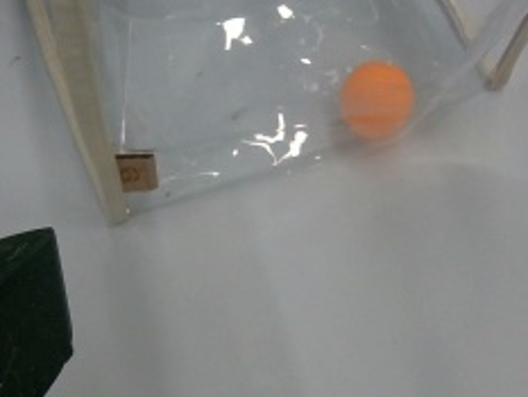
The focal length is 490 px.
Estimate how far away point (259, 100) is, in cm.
29.3
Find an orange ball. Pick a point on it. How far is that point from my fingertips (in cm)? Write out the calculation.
Where the fingertips would meet: pixel (314, 282), depth: about 11.2 cm
Orange ball: pixel (377, 87), depth: about 26.4 cm
Forward = object depth - fingertip depth = 26.4 - 11.2 = 15.2 cm
Right of the fingertips: about 4.6 cm
Down from the fingertips: about -9.6 cm
Total distance = sqrt(forward^2 + right^2 + down^2) = sqrt(15.2^2 + 4.6^2 + (-9.6)^2) = 18.6 cm
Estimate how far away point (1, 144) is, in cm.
28.1
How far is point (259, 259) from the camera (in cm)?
27.0
